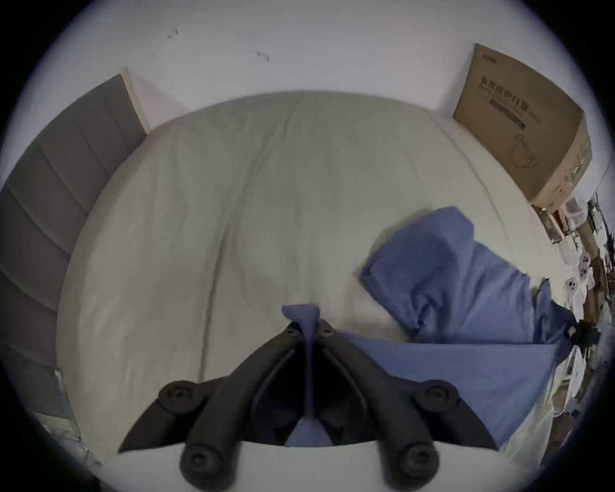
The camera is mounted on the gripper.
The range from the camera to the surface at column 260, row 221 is 22 centimetres.
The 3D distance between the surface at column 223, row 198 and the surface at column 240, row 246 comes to 9 centimetres.
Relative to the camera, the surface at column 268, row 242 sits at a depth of 21 centimetres.
